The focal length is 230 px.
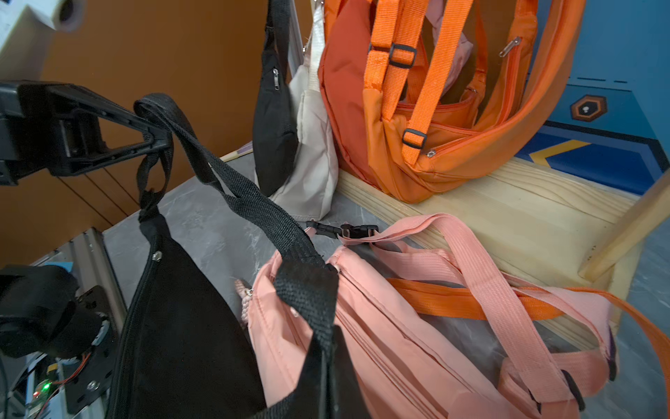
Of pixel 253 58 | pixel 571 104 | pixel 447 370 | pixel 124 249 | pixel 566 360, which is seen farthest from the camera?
pixel 253 58

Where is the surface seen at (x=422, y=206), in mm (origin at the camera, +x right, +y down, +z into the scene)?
(185, 3, 461)

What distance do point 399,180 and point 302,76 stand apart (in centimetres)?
27.7

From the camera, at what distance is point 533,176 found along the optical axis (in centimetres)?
42.3

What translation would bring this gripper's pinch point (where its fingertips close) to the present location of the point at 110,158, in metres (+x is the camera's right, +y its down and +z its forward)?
(-0.205, -0.092, 0.125)

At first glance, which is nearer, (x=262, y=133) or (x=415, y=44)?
(x=415, y=44)

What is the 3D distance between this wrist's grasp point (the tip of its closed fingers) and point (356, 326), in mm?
187

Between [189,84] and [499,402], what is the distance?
804mm

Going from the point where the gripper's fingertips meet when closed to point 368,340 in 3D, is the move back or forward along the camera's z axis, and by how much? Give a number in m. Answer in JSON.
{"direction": "forward", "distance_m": 0.155}

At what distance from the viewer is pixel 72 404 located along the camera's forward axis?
315 millimetres

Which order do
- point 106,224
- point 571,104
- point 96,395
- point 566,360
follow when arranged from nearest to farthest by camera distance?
point 566,360 → point 96,395 → point 571,104 → point 106,224

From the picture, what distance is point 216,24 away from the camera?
23.90 inches

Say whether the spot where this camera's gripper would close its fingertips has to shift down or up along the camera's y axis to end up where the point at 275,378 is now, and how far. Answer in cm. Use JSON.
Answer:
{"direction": "down", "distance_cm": 12.0}

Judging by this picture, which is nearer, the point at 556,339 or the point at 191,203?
the point at 556,339

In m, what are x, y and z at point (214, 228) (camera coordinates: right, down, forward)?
(-0.250, 0.048, 0.518)

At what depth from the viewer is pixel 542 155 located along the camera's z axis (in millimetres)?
499

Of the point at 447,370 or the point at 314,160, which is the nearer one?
the point at 447,370

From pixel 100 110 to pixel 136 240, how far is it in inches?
16.97

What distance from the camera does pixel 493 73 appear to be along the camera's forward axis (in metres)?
0.418

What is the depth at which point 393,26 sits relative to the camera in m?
0.272

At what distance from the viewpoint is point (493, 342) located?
0.298 meters

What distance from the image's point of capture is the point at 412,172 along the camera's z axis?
0.372 metres

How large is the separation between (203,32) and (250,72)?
0.148m

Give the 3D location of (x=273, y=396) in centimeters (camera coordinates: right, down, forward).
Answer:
(-5.7, 18.5, 24.3)

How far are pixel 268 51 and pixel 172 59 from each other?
0.928 ft

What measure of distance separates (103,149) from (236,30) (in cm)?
57.9

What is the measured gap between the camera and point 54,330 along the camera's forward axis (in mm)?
322
